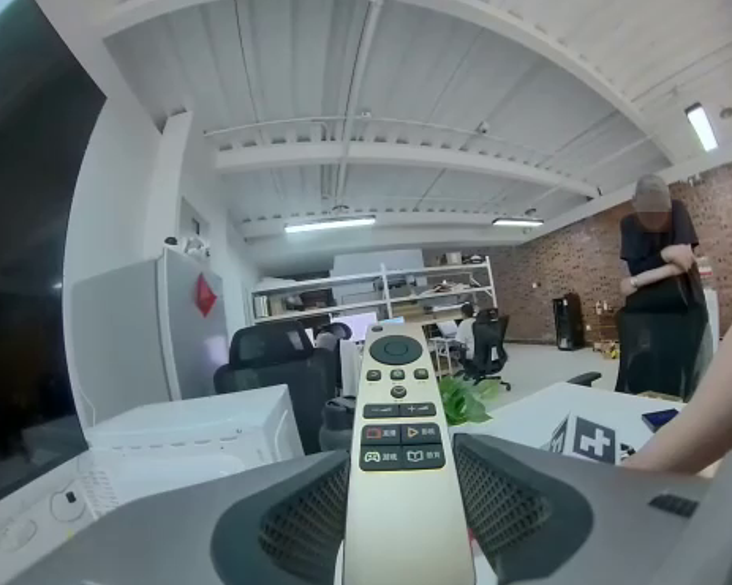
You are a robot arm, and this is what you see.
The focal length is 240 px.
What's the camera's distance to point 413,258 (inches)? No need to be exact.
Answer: I'd say 180 in.
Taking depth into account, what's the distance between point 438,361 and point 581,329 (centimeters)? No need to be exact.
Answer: Somewhere around 336 cm.
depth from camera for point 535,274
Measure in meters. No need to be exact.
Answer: The depth is 4.53 m.
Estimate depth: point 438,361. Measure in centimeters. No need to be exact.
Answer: It's about 361 cm away.
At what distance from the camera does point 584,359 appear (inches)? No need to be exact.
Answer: 118 in or so.
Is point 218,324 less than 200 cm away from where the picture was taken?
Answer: Yes.
